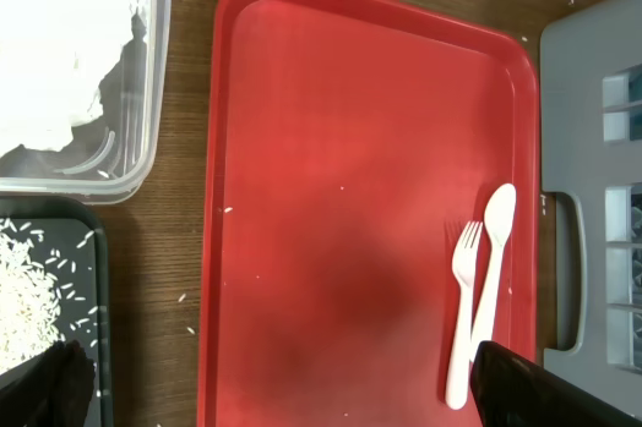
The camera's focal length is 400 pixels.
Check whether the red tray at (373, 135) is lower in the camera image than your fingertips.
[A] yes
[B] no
B
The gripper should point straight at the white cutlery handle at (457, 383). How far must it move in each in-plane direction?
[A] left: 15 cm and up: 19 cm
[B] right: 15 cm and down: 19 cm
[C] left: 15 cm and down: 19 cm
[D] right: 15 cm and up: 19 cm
B
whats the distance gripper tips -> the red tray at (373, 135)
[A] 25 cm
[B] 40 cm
A
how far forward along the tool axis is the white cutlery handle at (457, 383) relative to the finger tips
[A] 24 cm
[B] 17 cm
B
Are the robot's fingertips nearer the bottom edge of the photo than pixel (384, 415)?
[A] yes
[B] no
B
